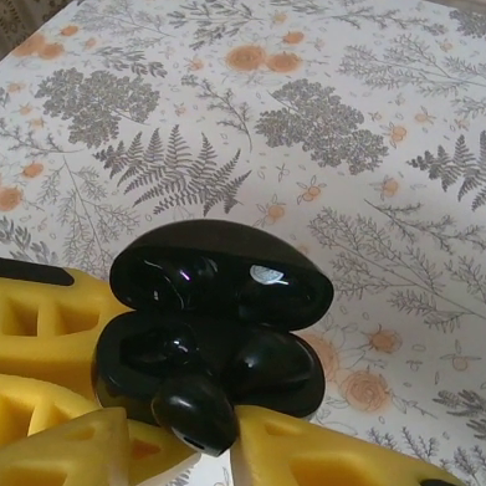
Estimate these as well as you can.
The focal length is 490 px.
L/R offset to the earbud seen at (192,407) from the tips (centimetres)?

Right: 0.2 cm.

What's the gripper-frame vertical offset between the gripper's line and the earbud seen at (192,407) (centimetres)?

Up: 1.2 cm.

